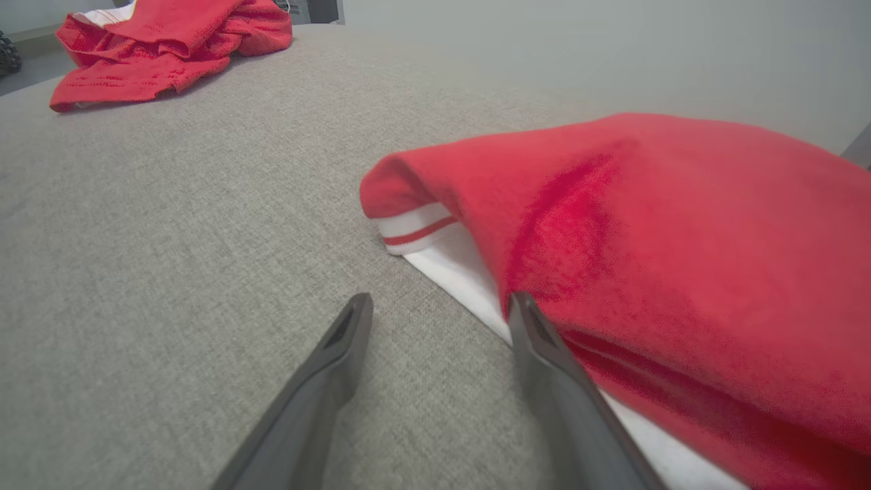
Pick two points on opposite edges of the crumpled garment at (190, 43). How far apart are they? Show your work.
Physical span ~ 17.6 cm
Opposite edges: (72, 60), (292, 30)
Span in the image = sqrt((292 - 72)**2 + (60 - 30)**2) = 222 px
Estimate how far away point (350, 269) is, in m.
0.117
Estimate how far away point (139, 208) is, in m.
0.147
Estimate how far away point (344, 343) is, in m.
0.081
